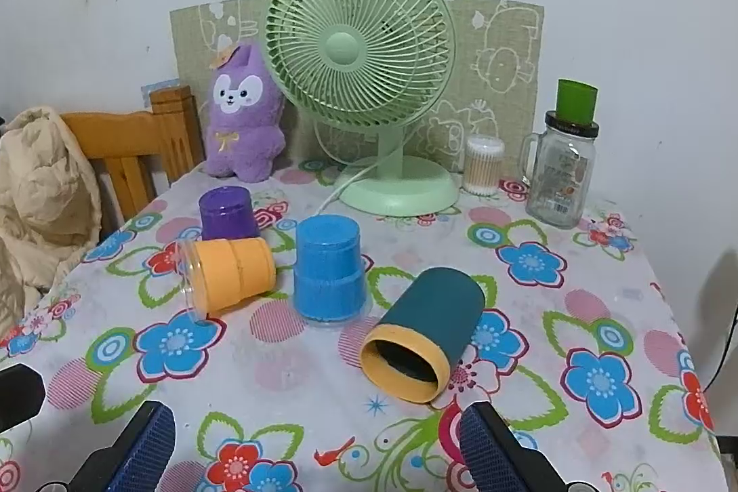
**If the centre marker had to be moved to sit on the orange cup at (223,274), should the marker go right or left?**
left

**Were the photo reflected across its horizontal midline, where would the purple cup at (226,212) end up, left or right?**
left

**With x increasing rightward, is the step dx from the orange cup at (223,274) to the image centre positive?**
yes

